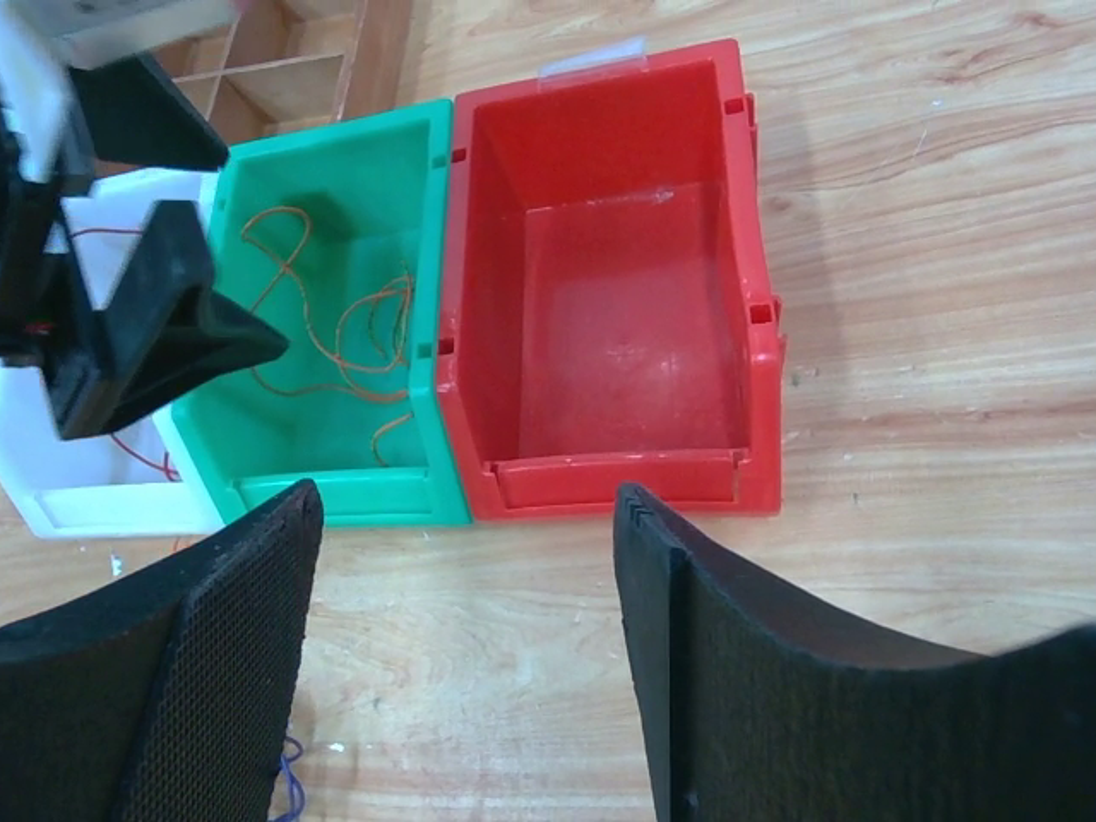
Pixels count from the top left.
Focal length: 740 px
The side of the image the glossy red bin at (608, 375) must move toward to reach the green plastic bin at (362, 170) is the left.
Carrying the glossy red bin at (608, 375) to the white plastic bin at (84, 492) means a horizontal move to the left in the frame.
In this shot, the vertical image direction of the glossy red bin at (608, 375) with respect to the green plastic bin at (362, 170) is down.
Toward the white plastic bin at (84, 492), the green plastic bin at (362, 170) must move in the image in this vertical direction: down.
